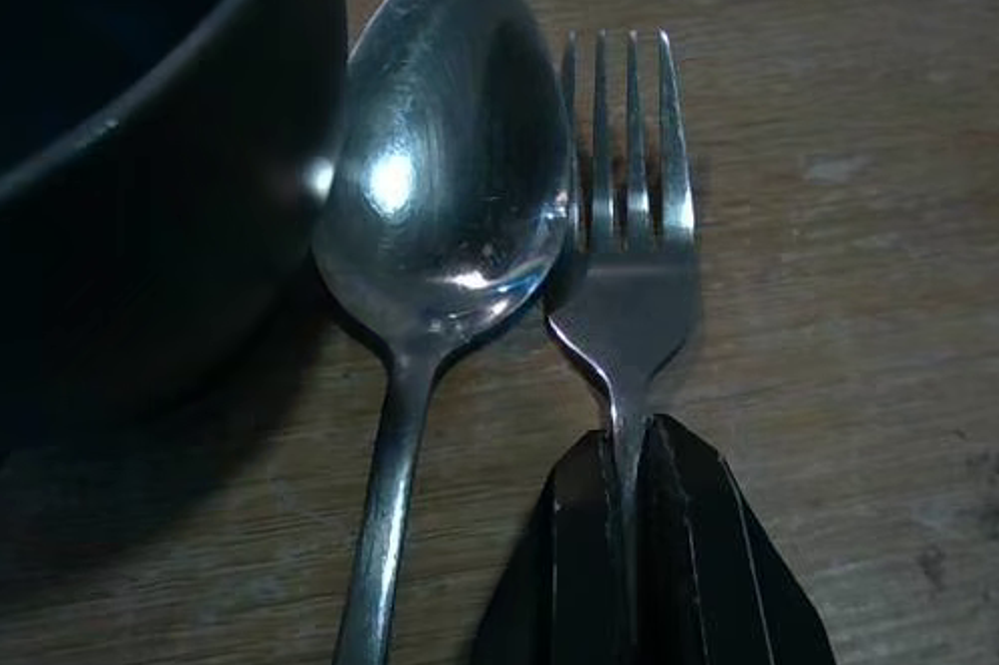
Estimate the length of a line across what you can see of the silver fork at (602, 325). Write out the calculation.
Real size ≈ 1.8 cm
Edge pixels: (547, 316), (683, 340)
Size in the image = √((683 - 547)² + (340 - 316)²) = 138 px
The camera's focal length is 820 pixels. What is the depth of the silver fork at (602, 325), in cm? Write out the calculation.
Depth = focal length × real size / size in the image = 820 × 1.8 / 138 = 10.7 cm
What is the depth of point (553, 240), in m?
0.115
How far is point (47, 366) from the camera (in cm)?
7.5
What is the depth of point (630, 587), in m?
0.084
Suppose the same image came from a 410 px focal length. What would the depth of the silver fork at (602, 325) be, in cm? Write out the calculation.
Depth = focal length × real size / size in the image = 410 × 1.8 / 138 = 5.3 cm
